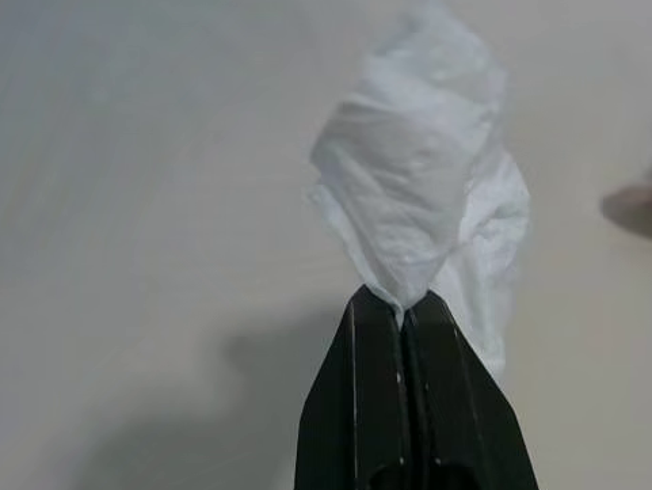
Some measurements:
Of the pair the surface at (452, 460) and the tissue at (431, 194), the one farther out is the tissue at (431, 194).
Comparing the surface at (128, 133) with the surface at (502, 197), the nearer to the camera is the surface at (502, 197).
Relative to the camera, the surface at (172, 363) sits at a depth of 26.6 cm.
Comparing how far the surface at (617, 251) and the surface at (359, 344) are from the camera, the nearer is the surface at (359, 344).
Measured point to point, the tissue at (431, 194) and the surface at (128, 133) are 32.7 cm apart.
